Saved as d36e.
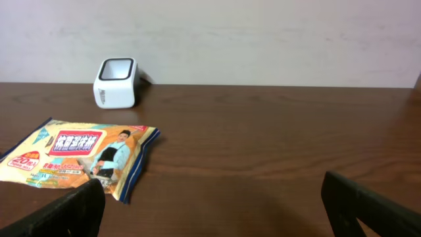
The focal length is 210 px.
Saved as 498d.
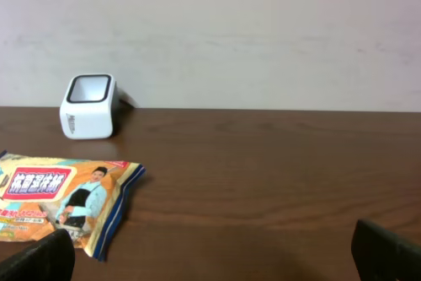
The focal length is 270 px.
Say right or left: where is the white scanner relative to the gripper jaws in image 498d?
left
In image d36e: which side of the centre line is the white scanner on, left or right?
left
